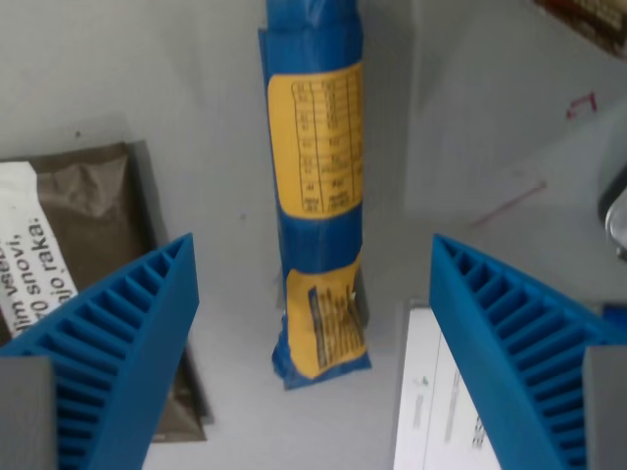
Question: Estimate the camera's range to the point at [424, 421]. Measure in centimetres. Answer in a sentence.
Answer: The z-distance from the camera to the point at [424, 421] is 28.4 cm.

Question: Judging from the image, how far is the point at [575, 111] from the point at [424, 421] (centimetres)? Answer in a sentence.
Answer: distance from the point at [575, 111] to the point at [424, 421] is roughly 15.4 cm

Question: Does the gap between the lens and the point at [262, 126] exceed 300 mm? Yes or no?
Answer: no

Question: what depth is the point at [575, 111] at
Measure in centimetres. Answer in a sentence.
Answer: Seen from the camera, the point at [575, 111] lies at a depth of 22.4 cm.

